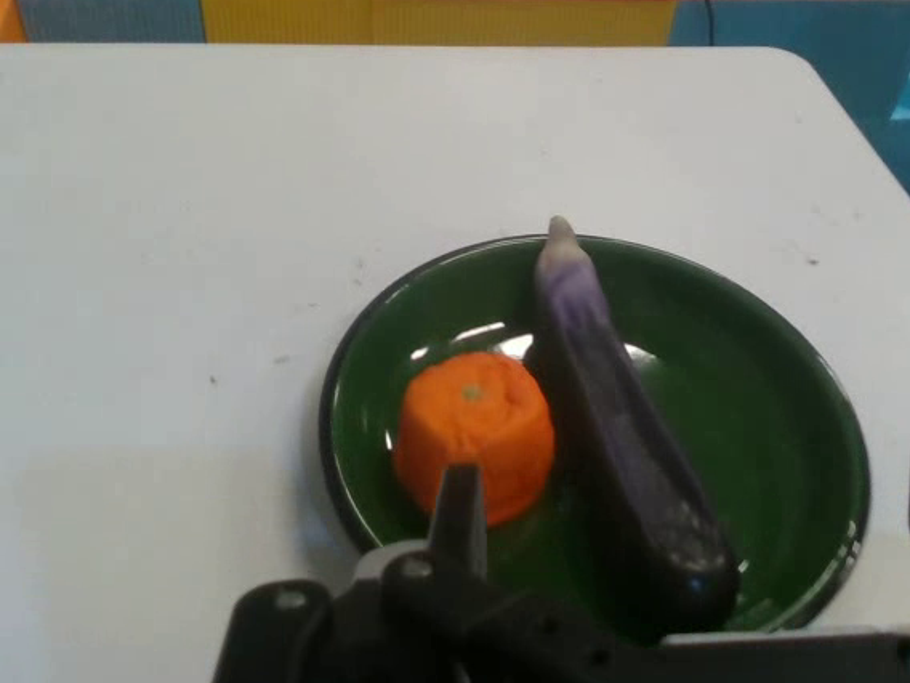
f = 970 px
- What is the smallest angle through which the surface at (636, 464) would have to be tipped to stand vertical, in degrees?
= 85
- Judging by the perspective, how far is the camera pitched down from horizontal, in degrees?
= 47
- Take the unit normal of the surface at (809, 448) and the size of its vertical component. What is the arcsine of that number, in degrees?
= 36
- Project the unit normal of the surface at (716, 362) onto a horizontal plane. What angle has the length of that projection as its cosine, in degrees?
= 51
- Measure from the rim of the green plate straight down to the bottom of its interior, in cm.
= 3
